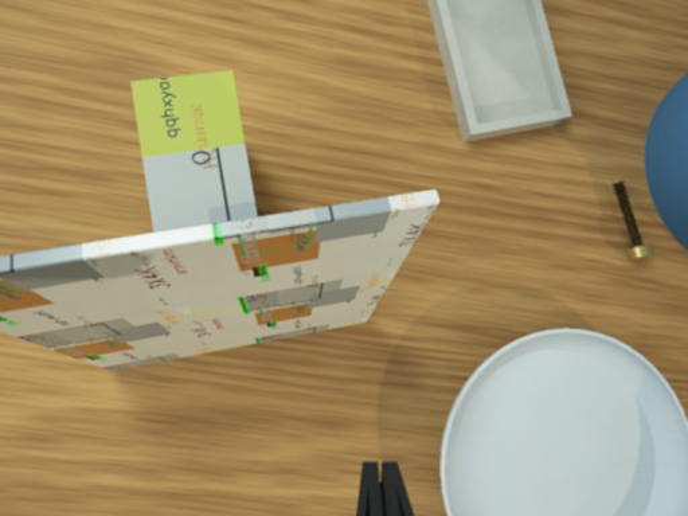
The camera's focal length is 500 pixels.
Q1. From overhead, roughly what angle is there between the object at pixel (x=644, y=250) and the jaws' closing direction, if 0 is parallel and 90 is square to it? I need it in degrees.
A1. approximately 75°

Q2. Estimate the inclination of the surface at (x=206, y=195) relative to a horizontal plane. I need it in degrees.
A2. approximately 0°

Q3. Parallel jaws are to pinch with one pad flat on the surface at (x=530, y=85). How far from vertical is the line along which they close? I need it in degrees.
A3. approximately 0°

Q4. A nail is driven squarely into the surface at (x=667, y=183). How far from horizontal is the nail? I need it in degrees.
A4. approximately 12°

